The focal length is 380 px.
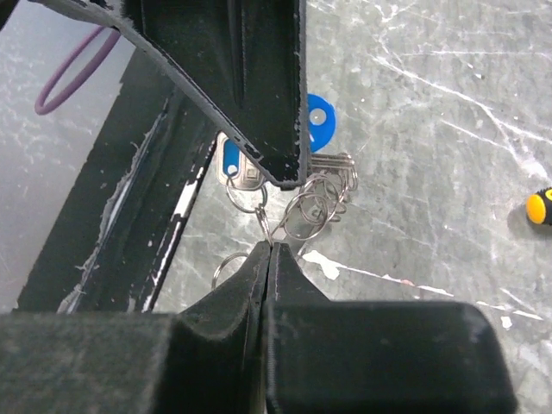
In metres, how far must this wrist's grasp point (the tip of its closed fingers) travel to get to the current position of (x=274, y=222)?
0.158

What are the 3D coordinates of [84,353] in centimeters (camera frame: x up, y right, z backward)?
(-1.2, -1.6, -3.2)

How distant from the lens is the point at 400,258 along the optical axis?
0.279m

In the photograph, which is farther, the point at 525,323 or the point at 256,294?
the point at 525,323

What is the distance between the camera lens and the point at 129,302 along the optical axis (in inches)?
12.12

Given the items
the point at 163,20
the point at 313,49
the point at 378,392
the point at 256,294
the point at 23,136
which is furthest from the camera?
the point at 23,136

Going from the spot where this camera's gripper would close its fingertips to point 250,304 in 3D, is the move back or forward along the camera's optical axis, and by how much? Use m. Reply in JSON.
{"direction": "back", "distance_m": 0.065}

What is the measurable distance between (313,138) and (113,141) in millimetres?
278

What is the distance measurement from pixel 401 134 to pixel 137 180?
0.237 meters

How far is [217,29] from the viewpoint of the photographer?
0.129 m

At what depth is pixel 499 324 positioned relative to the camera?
25.2 centimetres

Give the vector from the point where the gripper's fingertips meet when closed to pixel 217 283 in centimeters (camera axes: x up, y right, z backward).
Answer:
(-4.3, -4.6, -15.0)

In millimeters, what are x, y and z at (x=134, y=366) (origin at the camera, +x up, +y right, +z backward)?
(-13, -12, -31)

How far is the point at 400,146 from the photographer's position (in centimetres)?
31.0

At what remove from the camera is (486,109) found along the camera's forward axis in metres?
0.306

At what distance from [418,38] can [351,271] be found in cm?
22.8

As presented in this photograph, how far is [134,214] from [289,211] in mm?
138

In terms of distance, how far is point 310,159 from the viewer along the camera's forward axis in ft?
0.466

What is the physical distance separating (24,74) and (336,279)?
0.406 metres

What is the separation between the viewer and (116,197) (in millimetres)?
340

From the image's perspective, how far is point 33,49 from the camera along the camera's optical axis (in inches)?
16.98

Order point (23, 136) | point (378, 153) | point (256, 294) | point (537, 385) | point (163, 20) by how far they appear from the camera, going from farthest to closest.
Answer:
point (23, 136) → point (378, 153) → point (537, 385) → point (163, 20) → point (256, 294)

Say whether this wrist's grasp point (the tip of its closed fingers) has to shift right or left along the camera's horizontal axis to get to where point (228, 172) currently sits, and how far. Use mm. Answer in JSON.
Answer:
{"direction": "left", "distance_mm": 18}

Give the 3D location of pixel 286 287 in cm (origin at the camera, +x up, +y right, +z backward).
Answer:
(-2.0, 0.3, -9.5)

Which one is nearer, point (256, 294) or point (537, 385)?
point (256, 294)

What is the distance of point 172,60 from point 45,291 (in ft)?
0.907

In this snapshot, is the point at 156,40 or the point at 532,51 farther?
the point at 532,51
